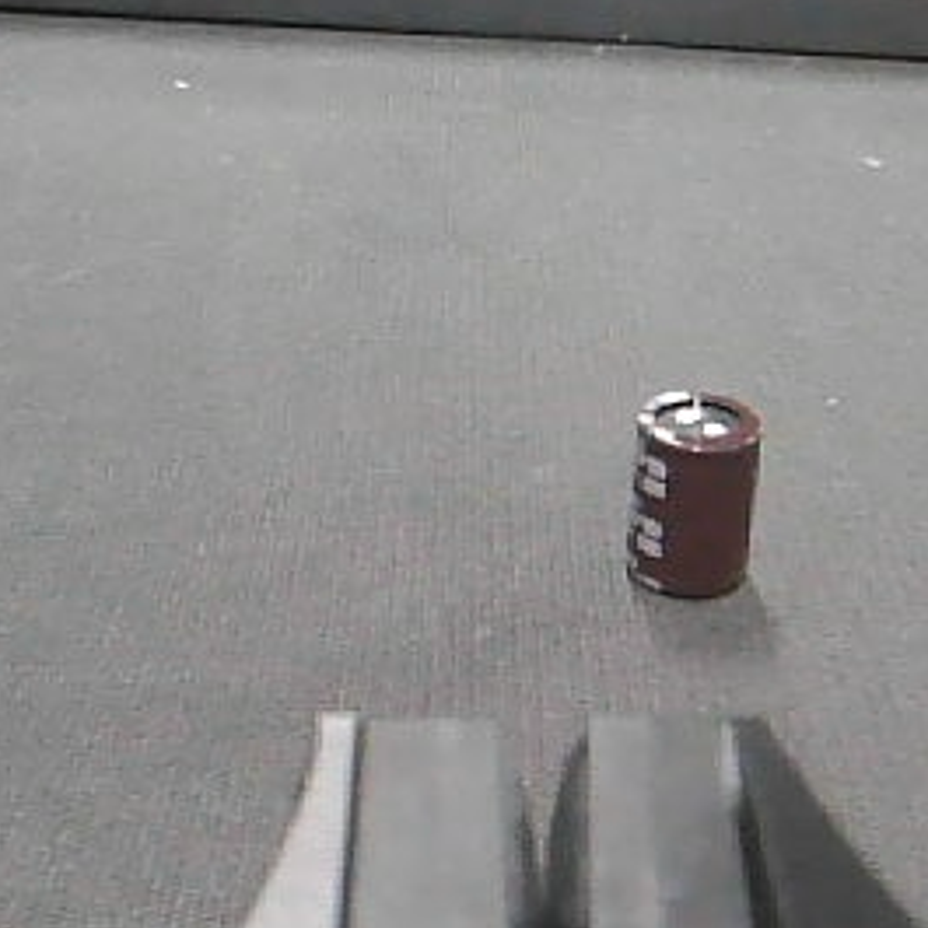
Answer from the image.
Whats the length of the cylindrical capacitor
(Unit: centimetres) Format: JSON
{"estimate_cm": 4.9}

width check, the cylindrical capacitor vs 1 cm: is it wider
Format: JSON
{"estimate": true}

What's the camera depth reading for the cylindrical capacitor (centimetres)? Format: JSON
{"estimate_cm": 40.6}

